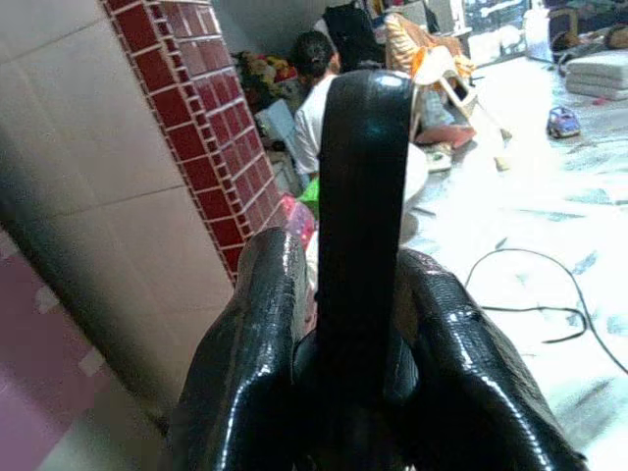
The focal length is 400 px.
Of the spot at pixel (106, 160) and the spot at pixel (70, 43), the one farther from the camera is the spot at pixel (106, 160).
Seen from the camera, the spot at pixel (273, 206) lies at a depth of 74.4 centimetres.
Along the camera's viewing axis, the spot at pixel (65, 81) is 58.9 centimetres out.
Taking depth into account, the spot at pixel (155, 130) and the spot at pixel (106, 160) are 11.8 centimetres apart.
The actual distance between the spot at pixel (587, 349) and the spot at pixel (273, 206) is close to 88.0 centimetres.
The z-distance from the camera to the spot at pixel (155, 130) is 59.1 centimetres.
